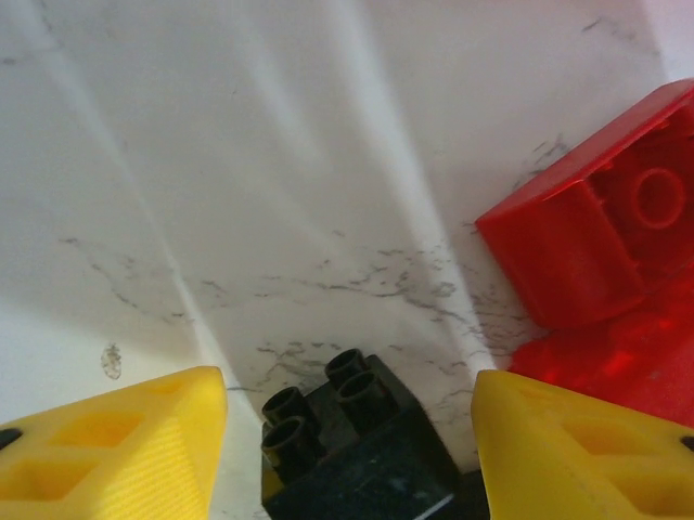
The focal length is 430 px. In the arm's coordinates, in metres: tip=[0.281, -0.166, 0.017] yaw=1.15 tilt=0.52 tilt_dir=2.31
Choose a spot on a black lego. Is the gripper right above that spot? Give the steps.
Black lego: at (347, 455)
Going straight down, the gripper lands at: (349, 390)
Offset right in the picture ≈ -0.005 m
Offset up in the picture ≈ -0.004 m
Picture right, in the arm's axes = (cos(yaw), sin(yaw)) = (cos(1.15), sin(1.15)) = (0.408, 0.913)
Picture up, in the arm's axes = (-sin(yaw), cos(yaw)) = (-0.913, 0.408)
Move = offset right · picture right + offset up · picture up = -0.005 · (0.408, 0.913) + (-0.004) · (-0.913, 0.408) = (0.002, -0.006) m
Goal = tip + move = (0.281, -0.166) + (0.002, -0.006) = (0.283, -0.172) m
Length of the move = √(0.002² + (-0.006)²) = 0.006 m
Lined up (within 0.02 m)? 0.006 < 0.02, so yes
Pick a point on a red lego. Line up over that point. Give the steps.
Red lego: at (596, 238)
Going straight down, the gripper lands at: (349, 390)
Offset right in the picture ≈ 0.049 m
Offset up in the picture ≈ 0.034 m
Picture right, in the arm's axes = (cos(yaw), sin(yaw)) = (cos(1.15), sin(1.15)) = (0.408, 0.913)
Picture up, in the arm's axes = (-sin(yaw), cos(yaw)) = (-0.913, 0.408)
Move = offset right · picture right + offset up · picture up = 0.049 · (0.408, 0.913) + 0.034 · (-0.913, 0.408) = (-0.011, 0.059) m
Goal = tip + move = (0.281, -0.166) + (-0.011, 0.059) = (0.270, -0.107) m
Length of the move = √((-0.011)² + 0.059²) = 0.060 m
Lined up to begin with (within 0.02 m)? 0.060 ≥ 0.02, so no
